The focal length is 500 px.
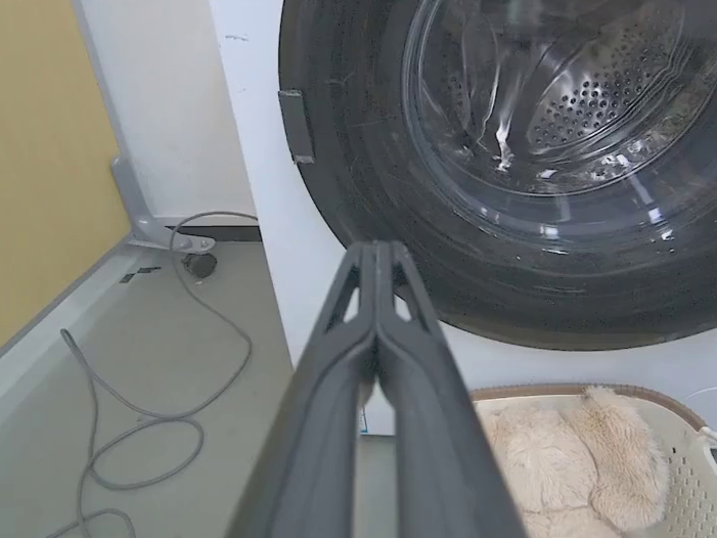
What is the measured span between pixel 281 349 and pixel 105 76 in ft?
2.195

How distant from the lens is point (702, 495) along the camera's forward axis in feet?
1.569

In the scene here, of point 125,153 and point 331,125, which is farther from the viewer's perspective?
point 125,153

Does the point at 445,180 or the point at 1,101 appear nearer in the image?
the point at 445,180

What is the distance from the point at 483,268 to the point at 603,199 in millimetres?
141

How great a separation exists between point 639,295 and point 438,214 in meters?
0.198

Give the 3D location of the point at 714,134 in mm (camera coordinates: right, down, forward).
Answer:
(318, -119, 416)

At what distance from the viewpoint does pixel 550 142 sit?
463 mm

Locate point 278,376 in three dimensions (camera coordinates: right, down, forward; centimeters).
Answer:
(-12.9, 17.5, 84.4)

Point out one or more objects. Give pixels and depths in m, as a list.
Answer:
- perforated steel drum (597, 97): 0.433 m

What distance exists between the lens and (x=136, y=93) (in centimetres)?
103.5

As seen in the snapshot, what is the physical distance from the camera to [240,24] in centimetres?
39.7

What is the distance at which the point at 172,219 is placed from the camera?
3.974 ft

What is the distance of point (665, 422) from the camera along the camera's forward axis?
0.523m

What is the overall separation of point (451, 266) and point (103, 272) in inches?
35.75

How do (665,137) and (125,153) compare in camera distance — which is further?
(125,153)

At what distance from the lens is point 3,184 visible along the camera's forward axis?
835mm

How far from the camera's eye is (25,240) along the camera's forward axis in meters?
0.891
